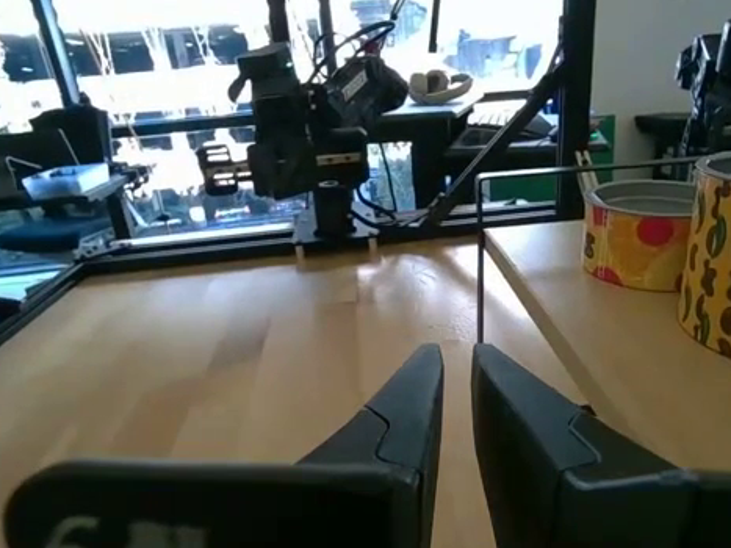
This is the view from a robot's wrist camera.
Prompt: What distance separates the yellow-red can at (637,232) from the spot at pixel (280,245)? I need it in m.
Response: I get 0.61 m.

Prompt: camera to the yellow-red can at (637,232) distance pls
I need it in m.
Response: 0.20 m from the camera.

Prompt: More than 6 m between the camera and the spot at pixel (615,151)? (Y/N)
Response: N

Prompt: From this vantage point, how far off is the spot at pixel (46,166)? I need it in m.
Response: I'd say 2.06 m.

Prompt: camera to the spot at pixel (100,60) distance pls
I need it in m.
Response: Its depth is about 3.19 m.

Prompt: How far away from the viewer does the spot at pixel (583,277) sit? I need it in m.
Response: Estimated at 0.22 m.

